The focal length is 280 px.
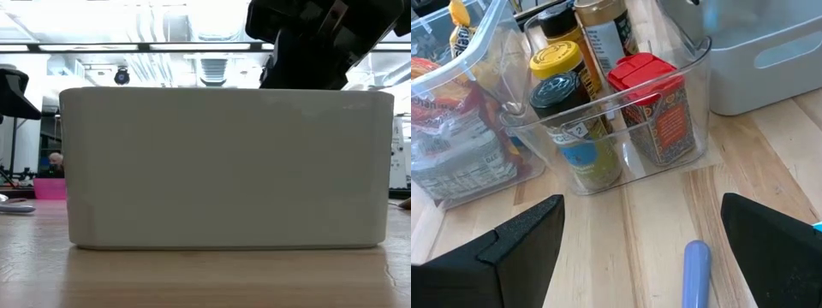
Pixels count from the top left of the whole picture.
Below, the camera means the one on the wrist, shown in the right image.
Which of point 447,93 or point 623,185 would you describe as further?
point 623,185

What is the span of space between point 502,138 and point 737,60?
0.735ft

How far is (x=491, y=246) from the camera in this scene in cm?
6.7

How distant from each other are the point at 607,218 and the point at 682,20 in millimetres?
292

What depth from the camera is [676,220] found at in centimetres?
22.4

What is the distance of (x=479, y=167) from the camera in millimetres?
282

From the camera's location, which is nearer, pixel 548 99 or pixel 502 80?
pixel 548 99

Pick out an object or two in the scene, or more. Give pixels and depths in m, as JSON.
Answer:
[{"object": "purple utensil handle", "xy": [697, 269], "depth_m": 0.186}]

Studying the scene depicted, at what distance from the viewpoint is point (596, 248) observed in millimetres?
230

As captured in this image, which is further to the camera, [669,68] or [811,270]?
[669,68]

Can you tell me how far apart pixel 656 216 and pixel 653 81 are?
0.11 meters

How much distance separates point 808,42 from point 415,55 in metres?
0.46

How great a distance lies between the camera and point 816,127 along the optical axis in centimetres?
23.8

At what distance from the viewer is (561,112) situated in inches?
8.13

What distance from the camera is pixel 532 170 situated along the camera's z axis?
0.31 m

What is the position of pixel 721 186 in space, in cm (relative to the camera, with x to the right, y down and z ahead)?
(8.8, 2.7, 23.1)

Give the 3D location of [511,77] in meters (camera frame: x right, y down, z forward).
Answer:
(-0.109, -0.080, 0.288)

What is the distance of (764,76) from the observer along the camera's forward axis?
239 millimetres
